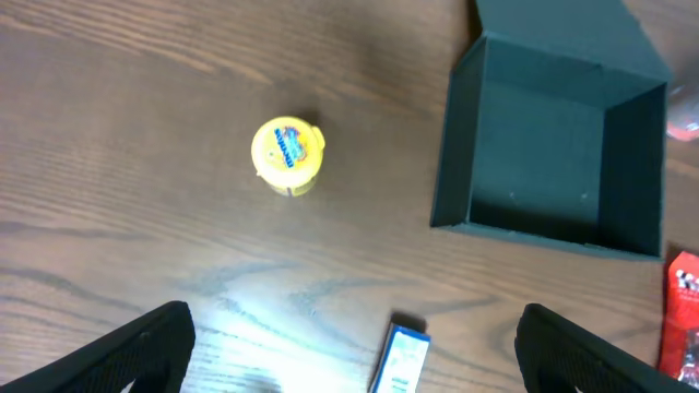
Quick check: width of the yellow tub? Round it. 6 centimeters
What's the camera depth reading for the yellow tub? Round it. 28 centimeters
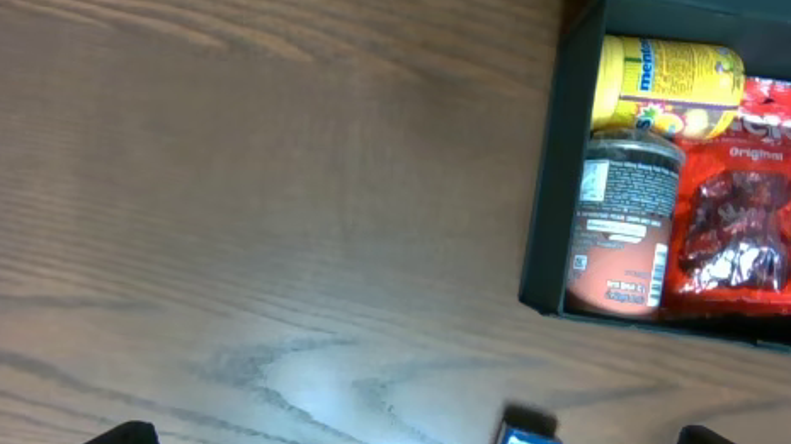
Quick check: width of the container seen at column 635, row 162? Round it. 5 centimeters
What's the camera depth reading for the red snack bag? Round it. 34 centimeters
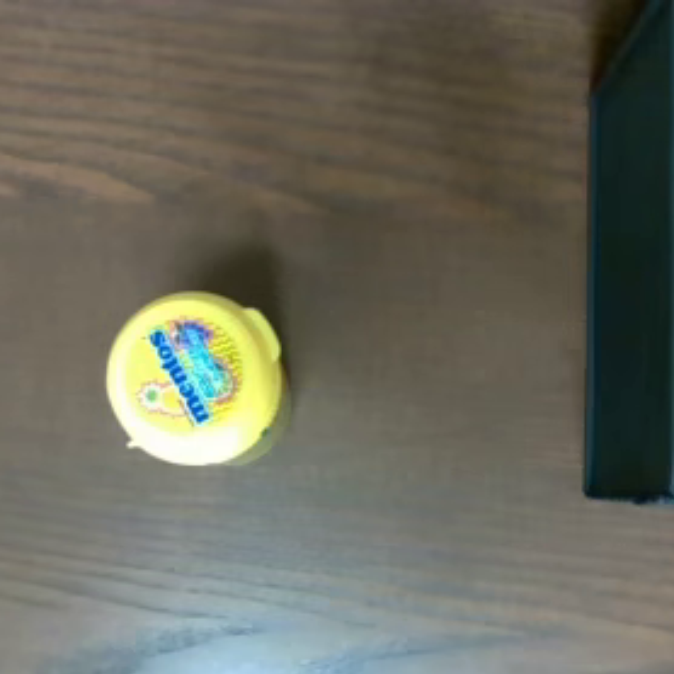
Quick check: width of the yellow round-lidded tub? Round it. 6 centimeters
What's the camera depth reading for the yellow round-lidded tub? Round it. 25 centimeters
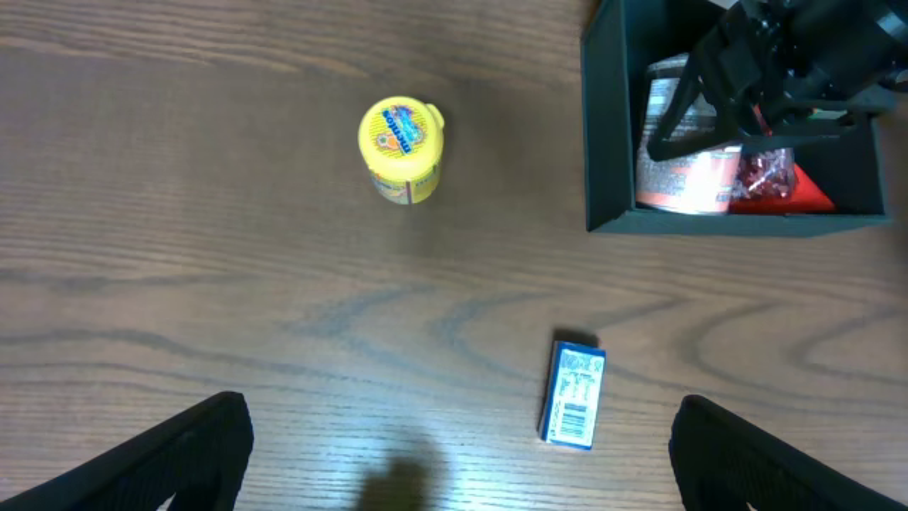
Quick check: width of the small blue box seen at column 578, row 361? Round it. 4 centimeters
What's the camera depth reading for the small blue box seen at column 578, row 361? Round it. 36 centimeters
